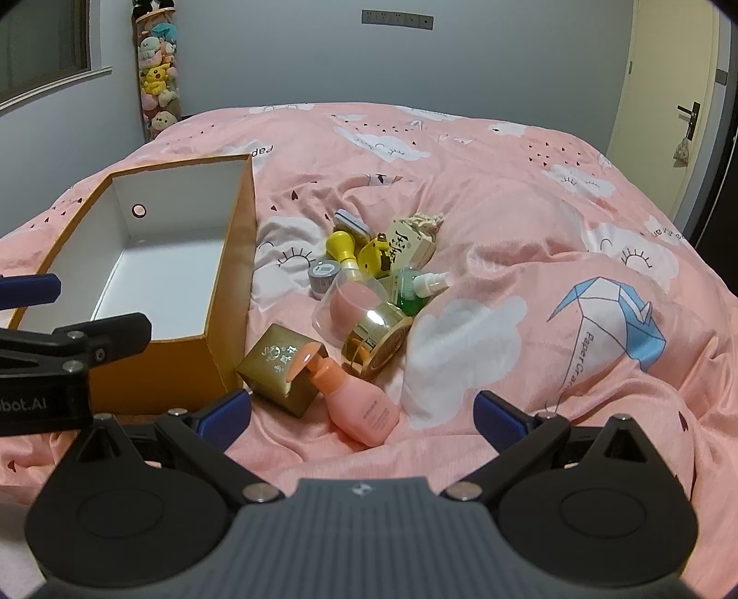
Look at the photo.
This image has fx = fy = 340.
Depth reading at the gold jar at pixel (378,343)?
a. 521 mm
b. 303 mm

b

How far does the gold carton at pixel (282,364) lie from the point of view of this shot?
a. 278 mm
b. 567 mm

a

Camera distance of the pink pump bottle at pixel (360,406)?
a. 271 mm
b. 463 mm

a

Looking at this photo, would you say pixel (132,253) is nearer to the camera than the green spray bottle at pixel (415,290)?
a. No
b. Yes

a

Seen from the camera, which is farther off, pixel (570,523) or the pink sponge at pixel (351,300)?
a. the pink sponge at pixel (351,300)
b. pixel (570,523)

a

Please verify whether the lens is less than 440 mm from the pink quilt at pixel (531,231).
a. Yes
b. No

a

